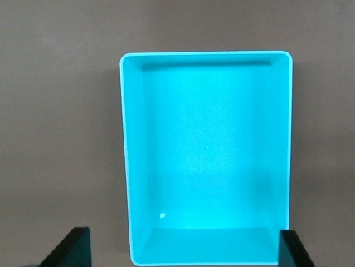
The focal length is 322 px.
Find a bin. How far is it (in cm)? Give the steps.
Pixel: (207, 56)
Edges: (206, 52), (208, 264)
Apparent size = √((208 - 206)² + (264 - 52)²) = 212 px
Physical size ≈ 31.3 cm
Distance = focal length × physical size / apparent size = 322 × 31.3 / 212 = 47.5 cm
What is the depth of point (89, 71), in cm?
53.9
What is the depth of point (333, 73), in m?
0.535
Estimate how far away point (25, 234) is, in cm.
57.6
